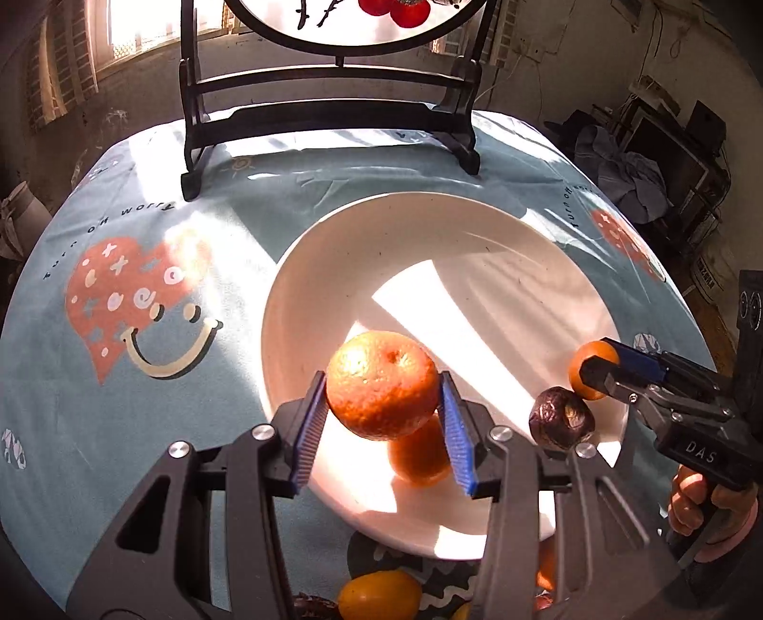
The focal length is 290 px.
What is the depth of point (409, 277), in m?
0.213
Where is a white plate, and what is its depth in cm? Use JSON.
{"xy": [448, 272], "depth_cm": 22.2}
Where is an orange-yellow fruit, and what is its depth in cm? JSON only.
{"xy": [419, 459], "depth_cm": 11.9}
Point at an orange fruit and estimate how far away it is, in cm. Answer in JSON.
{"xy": [382, 382], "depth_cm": 9.8}
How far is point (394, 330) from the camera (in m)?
0.186
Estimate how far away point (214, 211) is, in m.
0.228
